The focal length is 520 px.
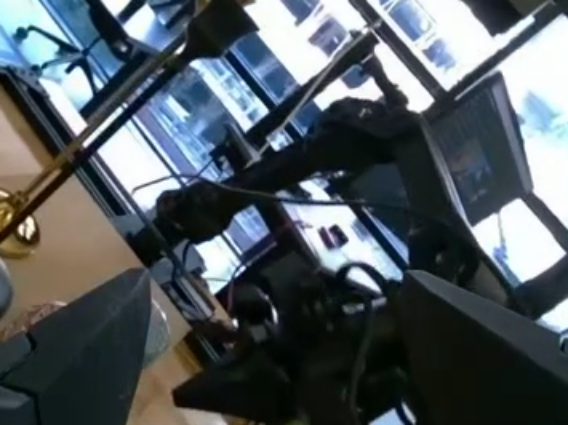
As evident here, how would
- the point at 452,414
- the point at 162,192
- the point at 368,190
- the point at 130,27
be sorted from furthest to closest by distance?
the point at 130,27, the point at 368,190, the point at 162,192, the point at 452,414

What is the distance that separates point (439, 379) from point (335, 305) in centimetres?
29.0

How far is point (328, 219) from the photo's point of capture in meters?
1.382

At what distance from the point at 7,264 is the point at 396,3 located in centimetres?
347.7

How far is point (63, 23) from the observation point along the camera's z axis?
11.176 feet

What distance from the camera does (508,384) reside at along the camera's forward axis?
0.075 m

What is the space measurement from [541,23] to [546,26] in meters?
0.049

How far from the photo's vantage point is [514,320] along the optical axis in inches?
3.34

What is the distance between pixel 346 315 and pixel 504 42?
3307 millimetres

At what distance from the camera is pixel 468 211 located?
143.3 cm

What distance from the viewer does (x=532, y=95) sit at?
3.258 m

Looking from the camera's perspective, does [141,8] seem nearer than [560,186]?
Yes

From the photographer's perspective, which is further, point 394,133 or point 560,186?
point 560,186

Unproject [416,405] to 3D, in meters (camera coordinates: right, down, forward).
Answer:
(0.091, 0.135, 0.376)

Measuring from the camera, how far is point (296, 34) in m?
3.564

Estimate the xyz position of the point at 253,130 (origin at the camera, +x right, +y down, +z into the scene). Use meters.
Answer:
(-0.082, -0.214, 1.337)

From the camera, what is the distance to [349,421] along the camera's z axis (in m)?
0.330
